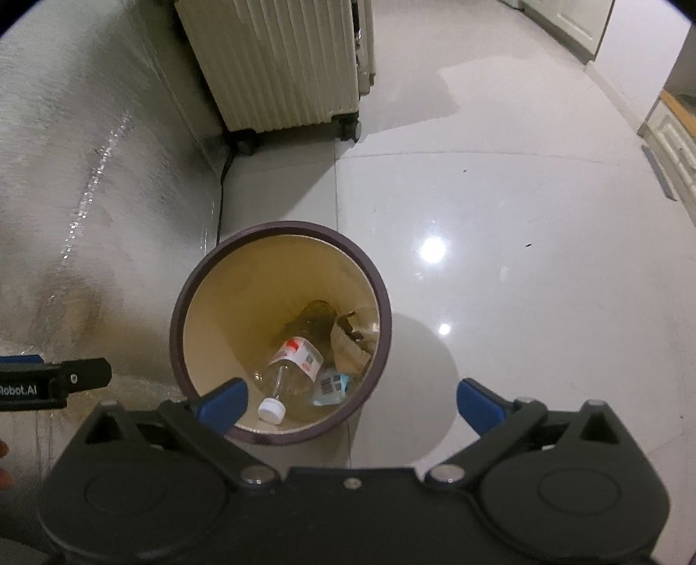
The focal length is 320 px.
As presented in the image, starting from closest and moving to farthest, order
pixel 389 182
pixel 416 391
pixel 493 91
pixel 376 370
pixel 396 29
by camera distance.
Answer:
pixel 376 370 → pixel 416 391 → pixel 389 182 → pixel 493 91 → pixel 396 29

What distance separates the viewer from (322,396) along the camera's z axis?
49.4 cm

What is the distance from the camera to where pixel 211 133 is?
65.0cm

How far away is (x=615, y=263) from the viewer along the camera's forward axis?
0.585 meters

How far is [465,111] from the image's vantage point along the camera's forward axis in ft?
2.605

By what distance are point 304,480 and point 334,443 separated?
507mm

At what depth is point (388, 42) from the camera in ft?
3.298

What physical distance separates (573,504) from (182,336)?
0.382m

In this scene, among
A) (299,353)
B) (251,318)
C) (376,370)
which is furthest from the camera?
(251,318)

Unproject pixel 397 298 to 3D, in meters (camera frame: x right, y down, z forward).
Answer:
(0.079, -0.007, 0.603)

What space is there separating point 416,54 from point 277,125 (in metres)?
0.700

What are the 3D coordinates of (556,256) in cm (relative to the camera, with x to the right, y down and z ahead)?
(44.0, -10.0, 60.5)

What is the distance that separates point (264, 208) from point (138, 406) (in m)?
0.510

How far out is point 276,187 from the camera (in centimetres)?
72.8

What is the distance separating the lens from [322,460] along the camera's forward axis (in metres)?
0.507

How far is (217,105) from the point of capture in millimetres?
625

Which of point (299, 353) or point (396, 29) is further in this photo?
point (396, 29)

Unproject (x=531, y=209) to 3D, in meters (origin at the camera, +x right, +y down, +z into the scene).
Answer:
(0.409, -0.216, 0.653)

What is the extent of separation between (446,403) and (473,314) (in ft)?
0.571

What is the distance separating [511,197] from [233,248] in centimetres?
62.2

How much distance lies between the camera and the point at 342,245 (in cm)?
35.0

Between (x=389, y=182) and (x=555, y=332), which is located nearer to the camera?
(x=555, y=332)

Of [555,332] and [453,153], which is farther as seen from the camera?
[453,153]
